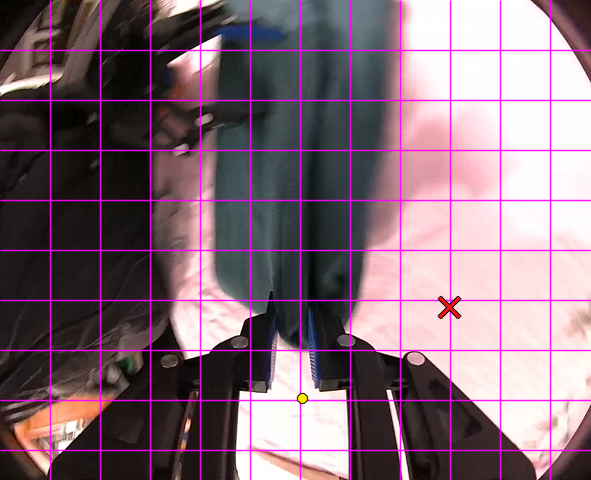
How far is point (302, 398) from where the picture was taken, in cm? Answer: Roughly 20.2 centimeters
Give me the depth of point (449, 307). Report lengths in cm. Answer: Roughly 11.6 centimeters
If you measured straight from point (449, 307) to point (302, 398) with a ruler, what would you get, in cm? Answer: Roughly 17.7 centimeters
